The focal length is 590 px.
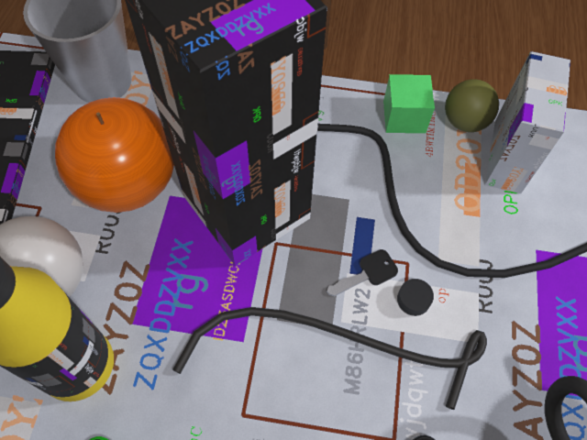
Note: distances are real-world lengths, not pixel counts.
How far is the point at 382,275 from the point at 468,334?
72 millimetres

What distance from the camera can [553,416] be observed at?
363 millimetres

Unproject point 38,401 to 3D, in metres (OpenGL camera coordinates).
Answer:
(-0.168, -0.120, -0.394)

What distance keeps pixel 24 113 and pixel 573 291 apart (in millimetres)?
453

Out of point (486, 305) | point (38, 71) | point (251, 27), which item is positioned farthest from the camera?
point (38, 71)

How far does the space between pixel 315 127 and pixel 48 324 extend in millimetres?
183

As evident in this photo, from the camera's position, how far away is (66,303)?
1.054 feet

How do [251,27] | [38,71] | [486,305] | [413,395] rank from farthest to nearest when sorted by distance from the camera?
[38,71] > [486,305] > [413,395] > [251,27]

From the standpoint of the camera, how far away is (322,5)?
0.901 ft

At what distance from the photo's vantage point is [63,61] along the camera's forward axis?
455 millimetres

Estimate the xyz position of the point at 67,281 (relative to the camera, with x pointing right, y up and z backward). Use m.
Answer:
(-0.148, -0.041, -0.391)

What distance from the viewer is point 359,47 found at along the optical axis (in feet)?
5.017

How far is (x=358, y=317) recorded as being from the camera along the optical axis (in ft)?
1.390

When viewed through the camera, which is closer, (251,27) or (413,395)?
(251,27)

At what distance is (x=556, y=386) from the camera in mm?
347

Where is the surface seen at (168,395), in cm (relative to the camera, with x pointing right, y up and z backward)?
(-8.3, -11.7, -39.7)

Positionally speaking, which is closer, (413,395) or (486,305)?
(413,395)

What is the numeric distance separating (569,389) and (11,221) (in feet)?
1.171

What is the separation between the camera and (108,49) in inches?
17.95

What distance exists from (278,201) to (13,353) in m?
0.184

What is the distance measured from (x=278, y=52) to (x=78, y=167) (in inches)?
7.48

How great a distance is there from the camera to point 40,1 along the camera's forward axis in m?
0.459
